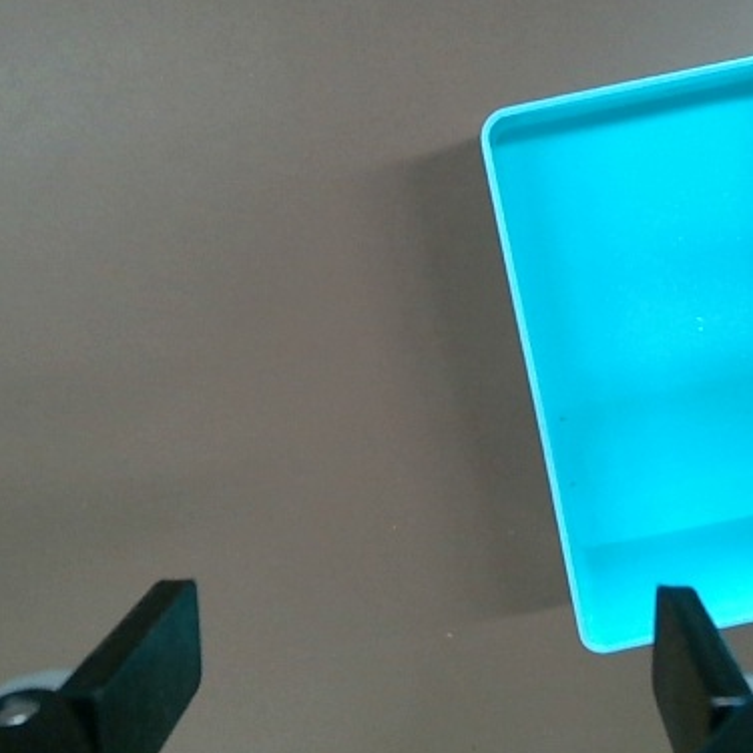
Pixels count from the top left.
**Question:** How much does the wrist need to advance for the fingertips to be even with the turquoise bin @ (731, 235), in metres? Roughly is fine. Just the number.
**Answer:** 0.35

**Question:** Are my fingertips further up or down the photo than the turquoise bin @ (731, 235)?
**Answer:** down

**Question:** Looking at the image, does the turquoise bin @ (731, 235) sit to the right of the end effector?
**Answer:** yes

